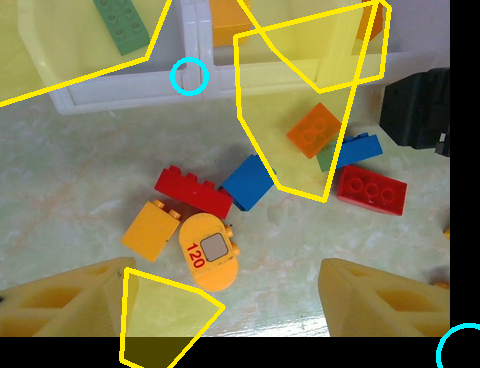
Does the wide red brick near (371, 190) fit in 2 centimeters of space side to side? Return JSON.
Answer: {"value": false}
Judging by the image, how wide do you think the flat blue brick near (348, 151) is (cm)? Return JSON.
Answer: {"value_cm": 2.4}
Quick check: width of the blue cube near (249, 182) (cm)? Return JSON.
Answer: {"value_cm": 3.9}
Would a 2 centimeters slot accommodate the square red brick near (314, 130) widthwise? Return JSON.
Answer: {"value": false}
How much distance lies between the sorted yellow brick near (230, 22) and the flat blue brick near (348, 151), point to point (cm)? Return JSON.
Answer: {"value_cm": 15.9}
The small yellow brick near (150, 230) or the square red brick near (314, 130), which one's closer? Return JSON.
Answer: {"value": "small yellow brick"}
